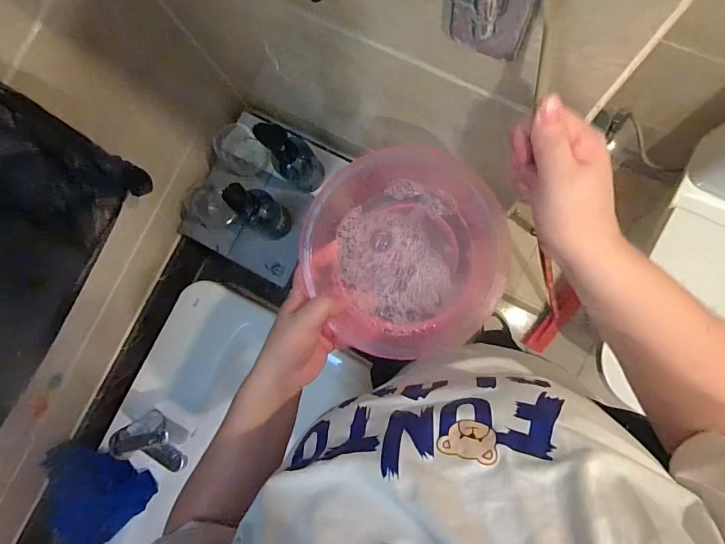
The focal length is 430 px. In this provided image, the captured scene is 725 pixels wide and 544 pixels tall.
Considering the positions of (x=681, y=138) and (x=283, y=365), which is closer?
(x=283, y=365)

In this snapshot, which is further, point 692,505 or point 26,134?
point 26,134

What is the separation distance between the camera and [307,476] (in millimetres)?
278

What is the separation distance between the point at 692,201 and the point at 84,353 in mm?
1413

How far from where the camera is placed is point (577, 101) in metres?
0.31

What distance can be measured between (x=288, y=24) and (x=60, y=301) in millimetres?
554

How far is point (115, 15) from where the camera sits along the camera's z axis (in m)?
0.54

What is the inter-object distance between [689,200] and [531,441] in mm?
1149

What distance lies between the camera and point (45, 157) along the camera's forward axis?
1.476ft

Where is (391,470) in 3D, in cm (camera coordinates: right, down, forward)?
(1.8, 12.1, 26.1)

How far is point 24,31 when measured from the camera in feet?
1.46

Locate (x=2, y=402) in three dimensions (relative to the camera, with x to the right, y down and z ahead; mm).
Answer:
(-443, 160, 525)

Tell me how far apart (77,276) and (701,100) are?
1392mm

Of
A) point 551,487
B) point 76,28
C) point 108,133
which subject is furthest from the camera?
point 108,133

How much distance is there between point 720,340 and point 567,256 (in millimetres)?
123

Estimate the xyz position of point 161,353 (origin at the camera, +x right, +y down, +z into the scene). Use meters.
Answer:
(-0.385, 0.156, 0.816)

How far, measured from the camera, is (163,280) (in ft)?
2.73

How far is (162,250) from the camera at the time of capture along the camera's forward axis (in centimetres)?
78.7

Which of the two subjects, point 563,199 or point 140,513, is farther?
point 140,513

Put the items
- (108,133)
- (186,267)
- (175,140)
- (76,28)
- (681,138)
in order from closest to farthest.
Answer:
(76,28), (108,133), (175,140), (186,267), (681,138)

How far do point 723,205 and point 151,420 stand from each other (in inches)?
55.32

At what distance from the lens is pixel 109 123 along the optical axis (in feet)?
1.93

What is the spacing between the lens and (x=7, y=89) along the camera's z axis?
15.98 inches
